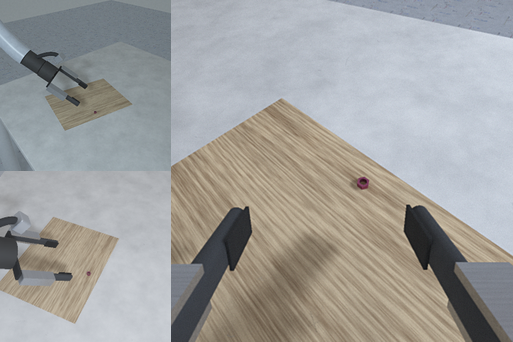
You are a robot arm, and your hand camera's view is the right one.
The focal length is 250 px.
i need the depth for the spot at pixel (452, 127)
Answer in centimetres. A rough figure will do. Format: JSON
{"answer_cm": 27}
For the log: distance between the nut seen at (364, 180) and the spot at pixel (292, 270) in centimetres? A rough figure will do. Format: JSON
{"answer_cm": 9}
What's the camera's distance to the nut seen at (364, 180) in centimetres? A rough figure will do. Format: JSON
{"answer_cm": 22}
